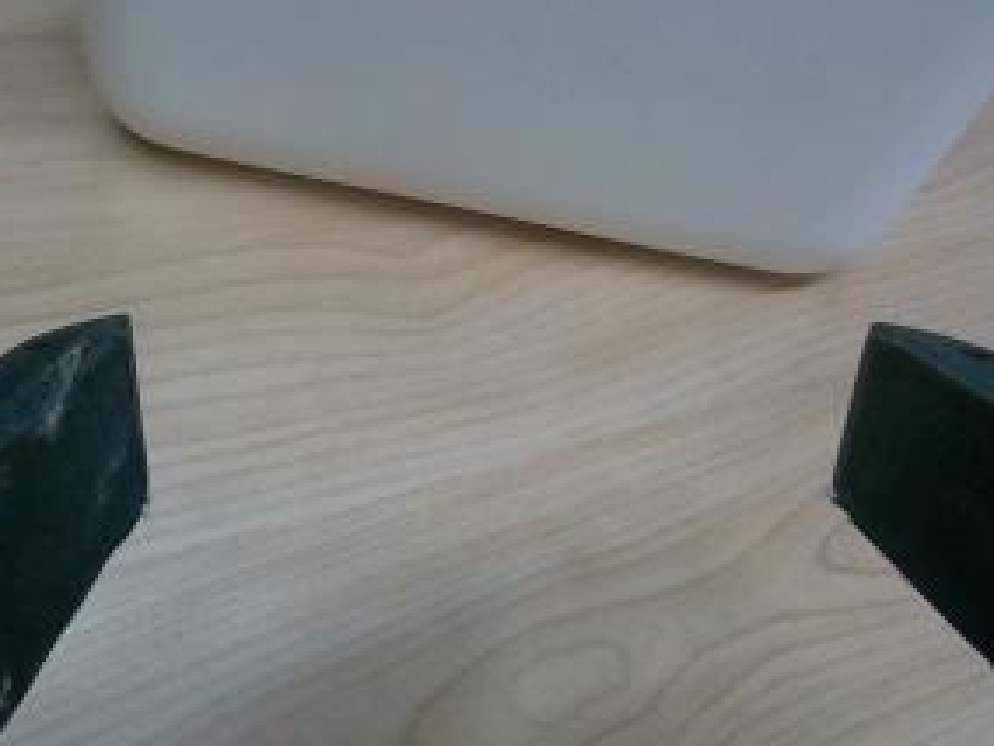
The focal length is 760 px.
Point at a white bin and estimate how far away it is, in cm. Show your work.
Position in the image: (589, 64)
Edges: (99, 89), (992, 89)
Apparent span = 992 - 99 = 893 px
Actual span: about 23.2 cm
Depth = focal length * actual span / apparent span = 760 * 23.2 / 893 = 19.7 cm
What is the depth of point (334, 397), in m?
0.180
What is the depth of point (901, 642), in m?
0.155
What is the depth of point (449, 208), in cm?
23.7
